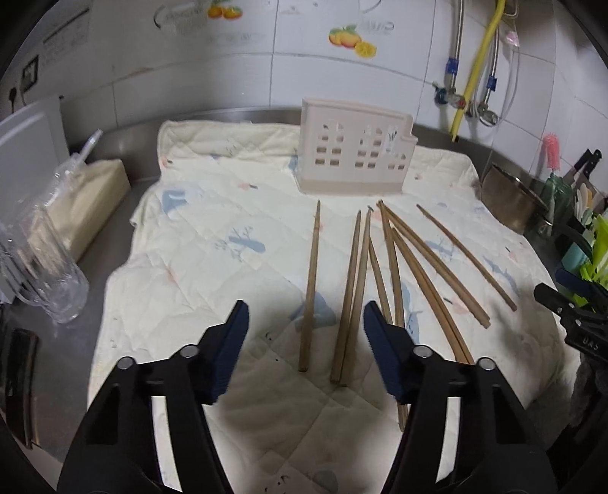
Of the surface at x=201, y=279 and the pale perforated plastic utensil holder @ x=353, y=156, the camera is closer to the surface at x=201, y=279.
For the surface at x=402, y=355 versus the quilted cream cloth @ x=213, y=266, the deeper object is the quilted cream cloth @ x=213, y=266.
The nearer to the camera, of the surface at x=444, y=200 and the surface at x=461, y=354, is the surface at x=461, y=354.
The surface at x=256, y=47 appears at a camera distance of 299mm.
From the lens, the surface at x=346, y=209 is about 337mm away.
